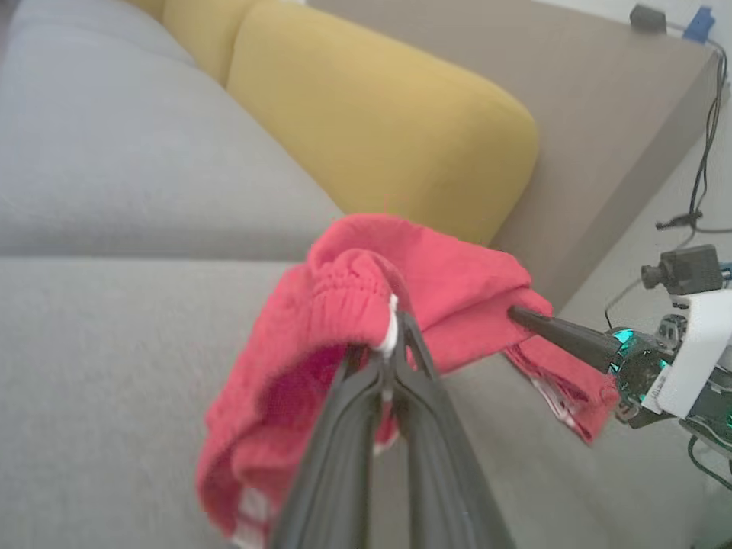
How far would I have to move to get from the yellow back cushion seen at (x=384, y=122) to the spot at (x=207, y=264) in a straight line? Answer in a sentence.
The distance separating the yellow back cushion seen at (x=384, y=122) and the spot at (x=207, y=264) is roughly 20 inches.
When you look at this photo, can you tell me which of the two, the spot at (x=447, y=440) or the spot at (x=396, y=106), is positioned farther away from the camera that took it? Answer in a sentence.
Comparing how far the spot at (x=447, y=440) and the spot at (x=396, y=106) are from the camera, the farther is the spot at (x=396, y=106).
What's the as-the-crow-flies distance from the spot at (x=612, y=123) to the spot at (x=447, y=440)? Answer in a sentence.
As the crow flies, the spot at (x=612, y=123) to the spot at (x=447, y=440) is 35 inches.
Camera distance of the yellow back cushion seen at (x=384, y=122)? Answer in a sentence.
The distance from the camera to the yellow back cushion seen at (x=384, y=122) comes out to 30 inches.
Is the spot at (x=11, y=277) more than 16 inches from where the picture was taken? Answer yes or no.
no
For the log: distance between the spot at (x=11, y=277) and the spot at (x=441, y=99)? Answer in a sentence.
The real-world distance between the spot at (x=11, y=277) and the spot at (x=441, y=99) is approximately 26 inches.
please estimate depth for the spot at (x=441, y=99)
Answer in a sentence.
From the lens, the spot at (x=441, y=99) is about 27 inches away.
